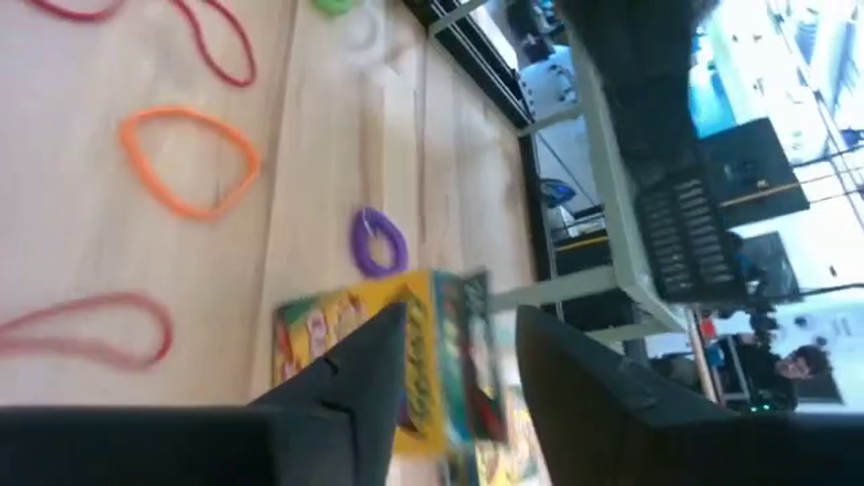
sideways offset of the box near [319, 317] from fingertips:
Left 6 cm
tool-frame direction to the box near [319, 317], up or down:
Down
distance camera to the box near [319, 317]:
21 cm
